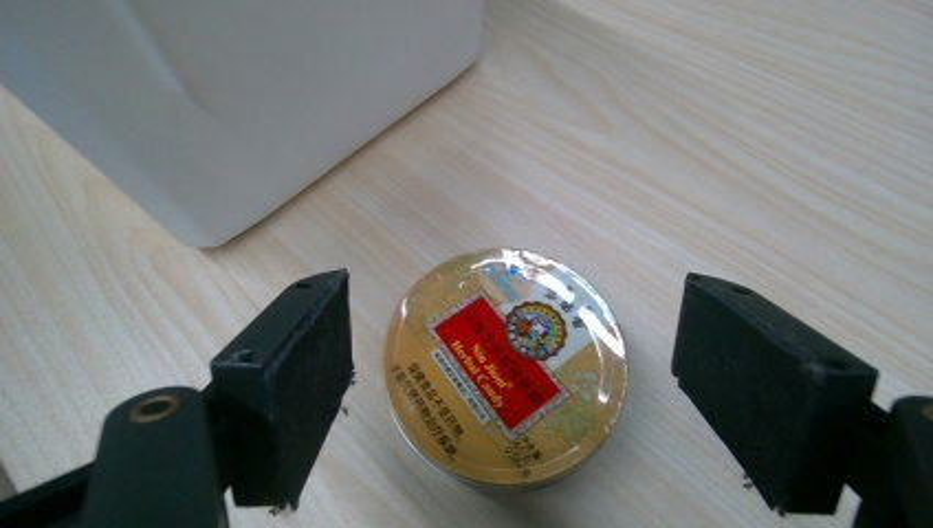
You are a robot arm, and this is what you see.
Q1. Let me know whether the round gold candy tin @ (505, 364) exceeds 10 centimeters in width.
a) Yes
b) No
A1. b)

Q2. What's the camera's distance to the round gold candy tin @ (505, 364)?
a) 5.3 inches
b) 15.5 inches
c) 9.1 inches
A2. a)

